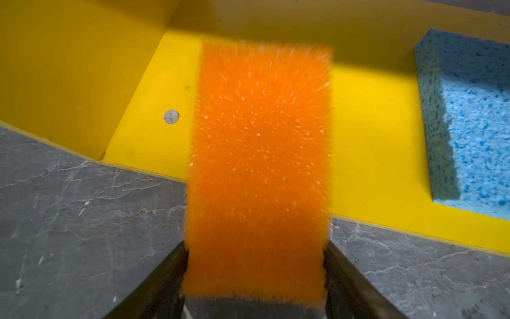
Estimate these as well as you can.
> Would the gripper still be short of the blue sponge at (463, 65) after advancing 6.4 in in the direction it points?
No.
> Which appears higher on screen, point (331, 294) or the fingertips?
The fingertips.
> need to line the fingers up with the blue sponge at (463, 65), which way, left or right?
Right.
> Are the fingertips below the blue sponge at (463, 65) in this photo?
Yes.
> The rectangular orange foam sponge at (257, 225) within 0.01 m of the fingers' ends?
No.
